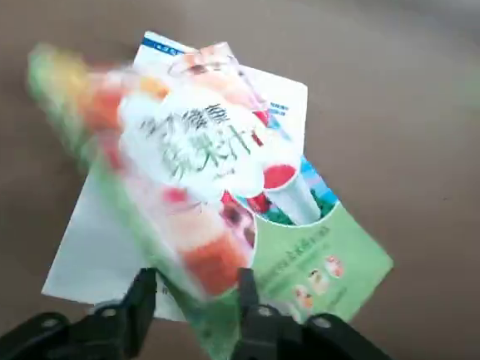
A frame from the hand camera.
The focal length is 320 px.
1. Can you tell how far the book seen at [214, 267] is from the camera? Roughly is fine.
212 mm
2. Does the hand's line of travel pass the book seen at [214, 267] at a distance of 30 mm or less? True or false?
True
